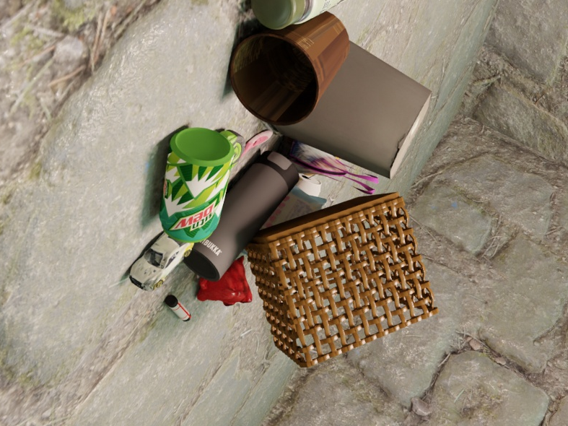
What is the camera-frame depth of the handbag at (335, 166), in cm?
123.8
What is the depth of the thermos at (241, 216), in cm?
111.7
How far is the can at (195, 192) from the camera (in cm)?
88.8
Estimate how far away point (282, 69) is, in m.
0.889
